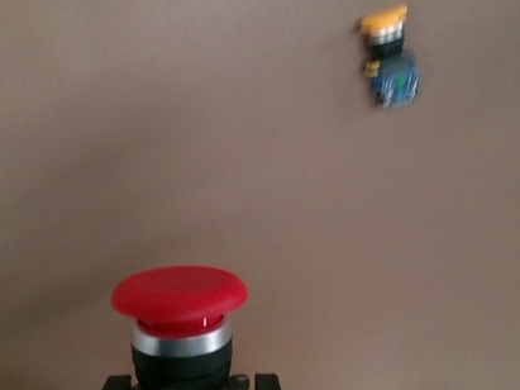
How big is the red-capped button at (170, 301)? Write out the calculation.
Actual size ~ 4.0 cm
Opposite edges: (111, 301), (244, 301)
Size in pixels = 244 - 111 = 133 px
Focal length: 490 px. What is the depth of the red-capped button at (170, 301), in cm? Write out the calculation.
Distance from the camera = focal length * actual size / size in pixels = 490 * 4.0 / 133 = 14.7 cm
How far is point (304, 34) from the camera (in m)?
0.427
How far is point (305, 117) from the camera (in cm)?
45.2
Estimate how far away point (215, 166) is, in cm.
45.7
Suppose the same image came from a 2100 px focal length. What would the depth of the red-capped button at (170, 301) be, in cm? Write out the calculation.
Distance from the camera = focal length * actual size / size in pixels = 2100 * 4.0 / 133 = 63.2 cm
